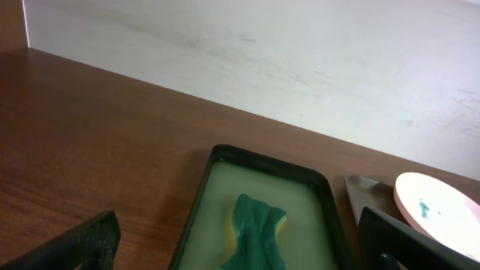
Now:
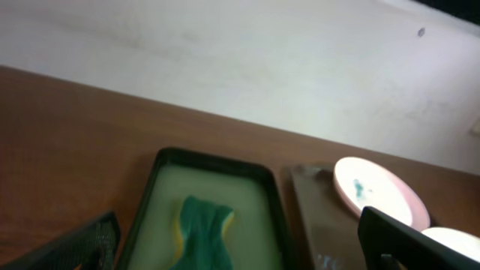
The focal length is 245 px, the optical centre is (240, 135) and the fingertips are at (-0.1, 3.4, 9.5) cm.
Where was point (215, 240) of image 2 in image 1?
[268, 241]
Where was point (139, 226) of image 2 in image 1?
[194, 218]
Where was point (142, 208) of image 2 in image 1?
[198, 201]
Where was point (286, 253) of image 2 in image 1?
[342, 266]
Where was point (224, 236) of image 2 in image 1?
[277, 239]
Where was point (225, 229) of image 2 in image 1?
[278, 231]
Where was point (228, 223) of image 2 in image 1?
[281, 226]
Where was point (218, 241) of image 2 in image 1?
[271, 243]
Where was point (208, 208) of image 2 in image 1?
[261, 208]
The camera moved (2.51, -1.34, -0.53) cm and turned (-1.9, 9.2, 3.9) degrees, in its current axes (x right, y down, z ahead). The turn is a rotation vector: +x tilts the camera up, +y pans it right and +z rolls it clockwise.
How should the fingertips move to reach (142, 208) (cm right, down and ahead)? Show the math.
In image 1: (198, 201)
Lens distortion: small
Corrected for the turn = (198, 201) rotated by (1.9, -9.2, -3.9) degrees = (161, 199)
Parallax in x = 161 - 142 = 19 px
Pixels from centre = 161 - 240 = -79 px
Depth = (focal length * move right - pixels from centre * move ahead) / parallax = (245 * 2.51 - (-79) * (-0.53)) / 19 = (614.95 - 41.87) / 19 = 573.08 / 19 = 30.2 cm
Right of the camera ≈ -12.2 cm
Down from the camera ≈ 9.1 cm
Offset = (right, down, depth) - fingertips = (-12.2, 9.1, 30.2) - (-0.1, 3.4, 9.5) = (-12.1, 5.7, 20.7) cm
Between the fingers? no
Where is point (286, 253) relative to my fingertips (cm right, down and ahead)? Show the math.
In image 1: (342, 266)
Lens distortion: small, but the parallax is too slight for a reliable depth
Depth ≈ 31.7 cm
Right of the camera = (x - centre x) * depth / focal length = (286 - 240) * 31.7 / 245 = 6.0 cm
Down from the camera = (y - centre y) * depth / focal length = (253 - 135) * 31.7 / 245 = 15.3 cm
Offset = (right, down, depth) - fingertips = (6.0, 15.3, 31.7) - (-0.1, 3.4, 9.5) = (6.1, 11.9, 22.2) cm
Between the fingers? no
